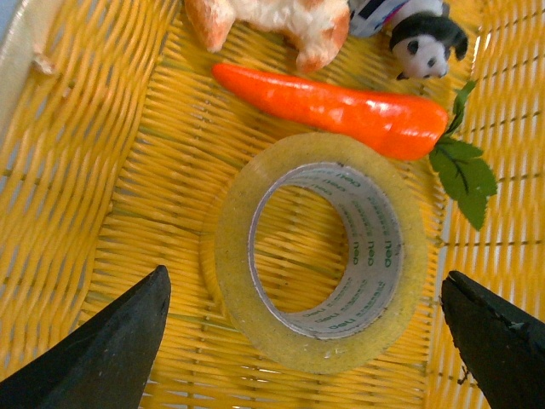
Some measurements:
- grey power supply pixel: Can't see any grey power supply
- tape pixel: <228, 255>
